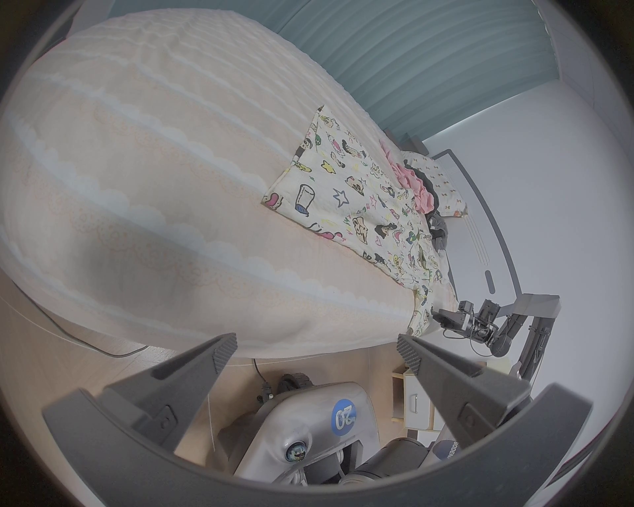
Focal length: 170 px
- How far back from the lens is the spot at x=221, y=200?
a. 0.222m b. 0.125m
- b
- How far back from the lens is the spot at x=261, y=247?
a. 0.139m b. 0.080m
- a
- How far back from the lens is the spot at x=419, y=273?
a. 0.433m b. 0.290m c. 0.195m d. 0.645m
- a
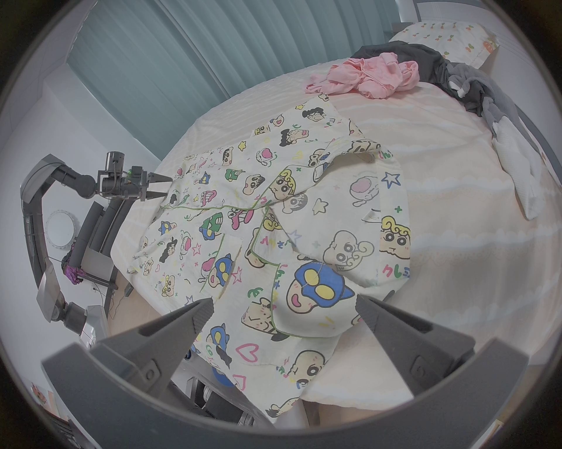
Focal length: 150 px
- How far back from the lens is the spot at x=201, y=176?
a. 0.183m b. 0.093m c. 0.361m d. 0.047m
- c
- How far back from the lens is the spot at x=259, y=175?
a. 0.125m b. 0.248m c. 0.975m d. 0.492m
- b
- How far back from the lens is the spot at x=290, y=174?
a. 0.425m b. 0.212m
- b
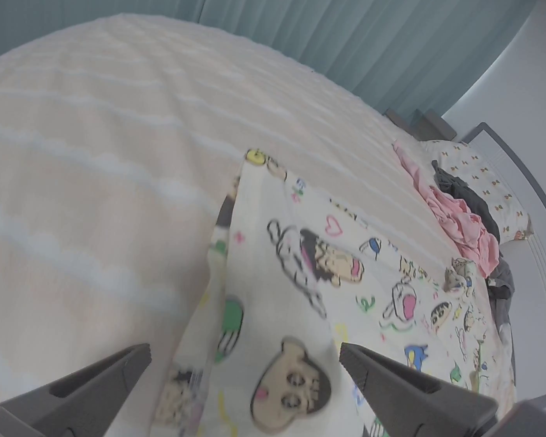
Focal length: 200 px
- How far back from the lens is the spot at x=270, y=381?
a. 0.143m b. 0.090m
- b
- How far back from the lens is the spot at x=383, y=336?
a. 0.248m b. 0.427m c. 0.083m d. 0.144m
- d
- How far back from the lens is the spot at x=236, y=99?
a. 0.274m b. 0.600m
- a
